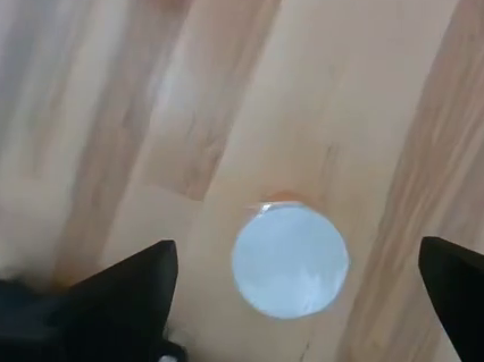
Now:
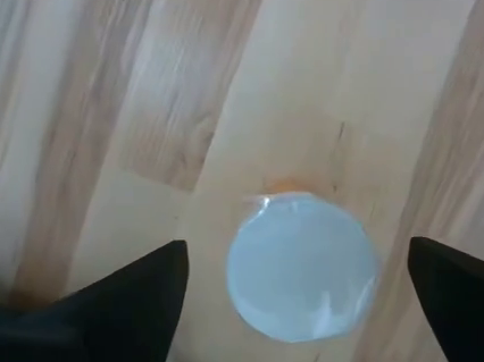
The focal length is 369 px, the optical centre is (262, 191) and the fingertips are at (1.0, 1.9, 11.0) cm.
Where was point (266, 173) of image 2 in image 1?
[265, 185]
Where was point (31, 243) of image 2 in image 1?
[67, 240]
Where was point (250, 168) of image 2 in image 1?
[252, 181]
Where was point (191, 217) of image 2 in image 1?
[200, 222]
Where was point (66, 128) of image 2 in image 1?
[101, 147]
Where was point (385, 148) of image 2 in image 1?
[365, 166]
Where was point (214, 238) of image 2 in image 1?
[218, 241]
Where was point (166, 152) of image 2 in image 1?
[183, 168]
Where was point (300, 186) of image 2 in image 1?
[293, 197]
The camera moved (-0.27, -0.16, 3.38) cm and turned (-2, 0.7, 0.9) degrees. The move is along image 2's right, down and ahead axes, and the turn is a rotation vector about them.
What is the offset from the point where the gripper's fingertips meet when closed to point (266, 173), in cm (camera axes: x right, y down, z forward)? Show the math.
Match in image 1: (265, 185)
Lens distortion: small
With the camera's turn undone = (265, 185) rotated by (2, -0.7, -0.9) degrees = (260, 172)
Parallax in x = 260 − 266 = -6 px, too small to triangulate
Estimated depth ≈ 17.1 cm
Right of the camera = (x − centre x) × depth / focal length = (266 − 262) × 17.1 / 369 = 0.2 cm
Down from the camera = (y − centre y) × depth / focal length = (173 − 191) × 17.1 / 369 = -0.8 cm
Offset = (right, down, depth) − fingertips = (0.2, -0.8, 17.1) − (1.0, 1.9, 11.0) = (-0.8, -2.7, 6.1) cm
Would closing now pinch that exact spot? no
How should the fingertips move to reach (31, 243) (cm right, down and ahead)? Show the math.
Match in image 1: (67, 240)
Lens distortion: small
With the camera's turn undone = (67, 240) rotated by (2, -0.7, -0.9) degrees = (63, 230)
Parallax in x = 63 − 31 = 32 px
Pixels from centre = 63 − 262 = -199 px
Depth = (focal length × move right − pixels from centre × move ahead) / parallax = (369 × (-0.27) − (-199) × 3.38) / 32 = (-99.63 − (-672.62)) / 32 = 572.99 / 32 = 17.9 cm
Right of the camera = (x − centre x) × depth / focal length = (31 − 262) × 17.9 / 369 = -11.2 cm
Down from the camera = (y − centre y) × depth / focal length = (243 − 191) × 17.9 / 369 = 2.5 cm
Offset = (right, down, depth) − fingertips = (-11.2, 2.5, 17.9) − (1.0, 1.9, 11.0) = (-12.2, 0.6, 6.9) cm
Would closing now pinch that exact spot? no
